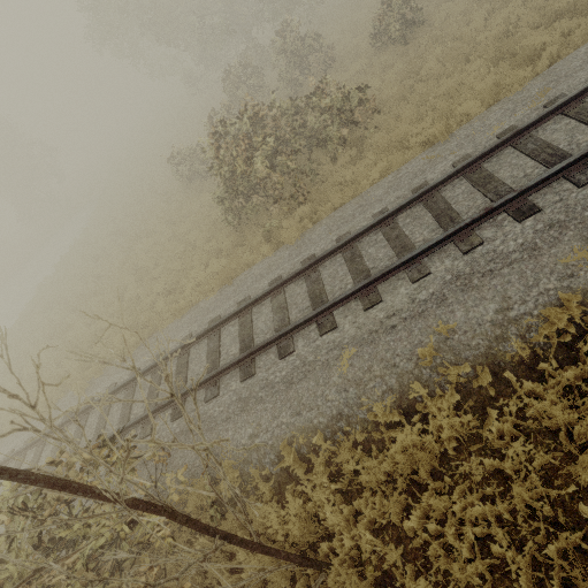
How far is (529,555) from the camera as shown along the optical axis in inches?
168

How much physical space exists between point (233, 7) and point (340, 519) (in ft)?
92.6

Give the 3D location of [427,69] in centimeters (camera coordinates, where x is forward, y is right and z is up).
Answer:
(1173, 443, 747)

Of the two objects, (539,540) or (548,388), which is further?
(548,388)

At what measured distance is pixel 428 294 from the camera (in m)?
6.56

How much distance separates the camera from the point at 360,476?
5489mm

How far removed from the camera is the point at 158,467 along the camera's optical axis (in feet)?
27.4

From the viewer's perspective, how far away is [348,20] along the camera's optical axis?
21243mm

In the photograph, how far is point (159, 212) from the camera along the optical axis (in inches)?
811

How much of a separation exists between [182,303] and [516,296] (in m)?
9.29

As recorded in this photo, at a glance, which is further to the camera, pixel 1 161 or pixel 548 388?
pixel 1 161

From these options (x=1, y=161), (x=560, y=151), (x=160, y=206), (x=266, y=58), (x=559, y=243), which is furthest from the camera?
(x=1, y=161)

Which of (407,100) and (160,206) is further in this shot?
(160,206)

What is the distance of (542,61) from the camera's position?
341 inches

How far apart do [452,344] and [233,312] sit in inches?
213

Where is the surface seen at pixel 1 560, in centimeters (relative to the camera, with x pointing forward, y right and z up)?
(539, -402, -366)

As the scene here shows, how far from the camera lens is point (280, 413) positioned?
23.6ft

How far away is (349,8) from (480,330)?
24.5 meters

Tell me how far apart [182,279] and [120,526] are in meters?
8.88

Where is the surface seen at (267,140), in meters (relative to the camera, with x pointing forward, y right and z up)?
(10.70, -0.78, 4.54)

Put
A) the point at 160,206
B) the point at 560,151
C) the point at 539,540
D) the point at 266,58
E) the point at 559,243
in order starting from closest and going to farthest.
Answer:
the point at 539,540 → the point at 559,243 → the point at 560,151 → the point at 160,206 → the point at 266,58

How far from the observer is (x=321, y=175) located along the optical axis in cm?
1233

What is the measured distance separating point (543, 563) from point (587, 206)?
5049 millimetres
